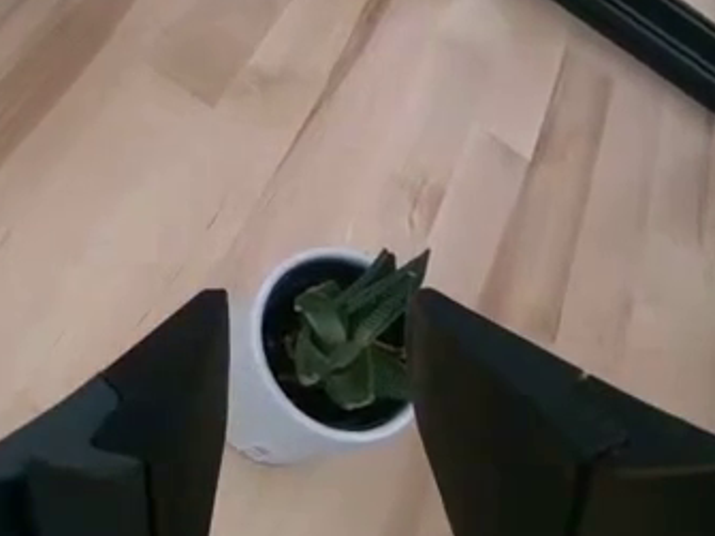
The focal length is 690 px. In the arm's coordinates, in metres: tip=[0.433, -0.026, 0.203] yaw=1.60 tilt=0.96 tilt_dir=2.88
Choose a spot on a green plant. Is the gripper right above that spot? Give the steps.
Green plant: pixel (331, 355)
Spot straight below the gripper: (94, 510)
Offset right in the image: about 0.064 m
Offset up in the image: about 0.043 m
Image right, in the arm's axes = (cos(yaw), sin(yaw)) = (cos(1.60), sin(1.60)) = (-0.029, 1.000)
Image up, in the arm's axes = (-sin(yaw), cos(yaw)) = (-1.000, -0.029)
Move = offset right * image right + offset up * image up = 0.064 * (-0.029, 1.000) + 0.043 * (-1.000, -0.029) = (-0.045, 0.063) m
New position = tip + move = (0.433, -0.026) + (-0.045, 0.063) = (0.388, 0.037) m
Length of the move = sqrt((-0.045)^2 + 0.063^2) = 0.077 m
Lined up (within 0.02 m)? 0.077 >= 0.02, so no
